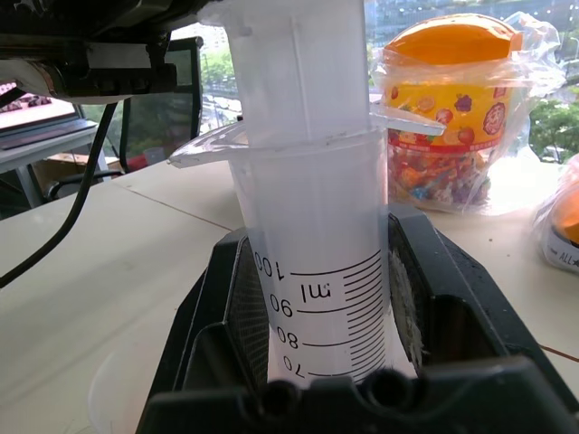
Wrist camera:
Checking: how far is the syringe barrel at x=317, y=270 from my camera right now, in metres? Leave out the unit. -> 0.077
Find the depth of the spot at pixel x=532, y=354. Measure in metres. Leave out the unit. -> 0.060
How far away does the spot at pixel x=273, y=76 sit from the point where this was shot, in metres? Leave out the unit. -> 0.068
If you measured straight from the syringe barrel at x=317, y=270 to the spot at pixel x=273, y=76 with a ruler, what would you get, in metres? Leave out the unit. -> 0.040
Using depth, how far is the spot at pixel x=402, y=286 from the spot at pixel x=383, y=148, in metres? Leave out the unit. -> 0.030
Which is further off, the spot at pixel x=463, y=371 or the spot at pixel x=474, y=27? -> spot at pixel x=474, y=27
Need depth of the spot at pixel x=383, y=148 from the camera. Measure in metres. Leave out the unit. -> 0.076
Compute the depth of the spot at pixel x=402, y=286 in camera coordinates. Measure in metres. Leave out the unit. -> 0.077
